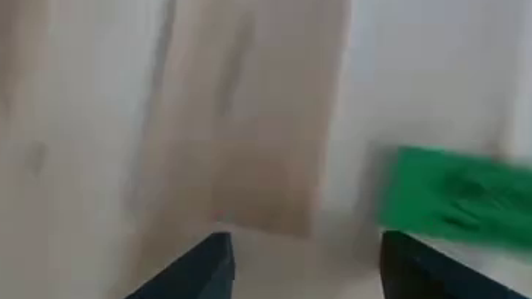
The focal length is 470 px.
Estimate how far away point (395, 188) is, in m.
0.114
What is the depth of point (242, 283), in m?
0.112
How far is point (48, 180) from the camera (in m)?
0.112
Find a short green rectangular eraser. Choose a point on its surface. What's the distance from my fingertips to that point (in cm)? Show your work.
Where the fingertips would meet: at (312, 250), depth ≈ 10.9 cm
Short green rectangular eraser: at (507, 204), depth ≈ 11.2 cm
Ahead = object depth − fingertip depth = 11.2 − 10.9 = 0.3 cm
Right of the fingertips ≈ 4.7 cm
Down from the fingertips ≈ -1.0 cm
Straight-line distance = √(ahead² + right² + down²) = √(0.3² + 4.7² + (-1.0)²) = 4.8 cm
